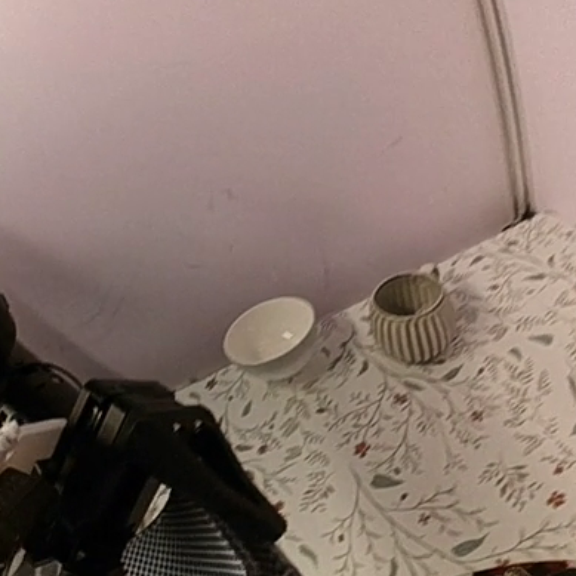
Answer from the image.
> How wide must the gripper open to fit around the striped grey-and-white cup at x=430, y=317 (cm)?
9.4 centimeters
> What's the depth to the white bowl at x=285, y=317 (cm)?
64.9 centimeters
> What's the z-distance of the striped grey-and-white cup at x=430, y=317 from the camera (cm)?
52.5 centimeters
